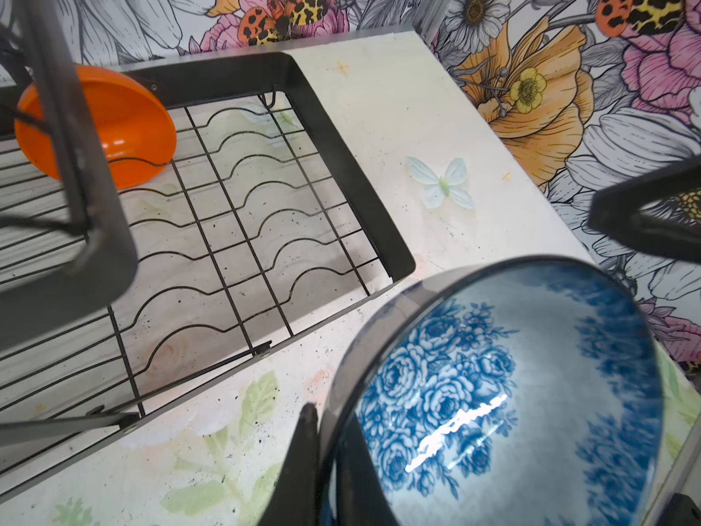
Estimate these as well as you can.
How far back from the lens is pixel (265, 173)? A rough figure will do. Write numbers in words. thirty-three centimetres
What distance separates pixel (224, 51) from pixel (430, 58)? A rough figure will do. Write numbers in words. thirty-six centimetres
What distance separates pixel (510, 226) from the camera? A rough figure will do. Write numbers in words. forty-five centimetres
